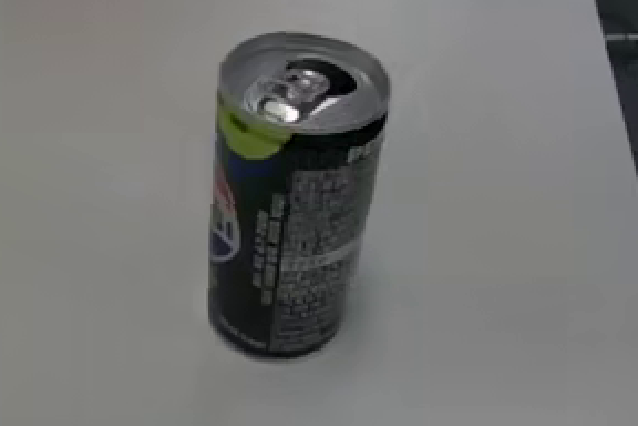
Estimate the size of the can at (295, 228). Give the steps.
Actual size ≈ 11.0 cm
Edges: (289, 355), (306, 36)
Apparent size = sqrt((306 - 289)^2 + (355 - 36)^2) = 319 px
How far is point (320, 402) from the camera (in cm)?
30.5
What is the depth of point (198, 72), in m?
0.446
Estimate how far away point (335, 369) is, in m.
0.316
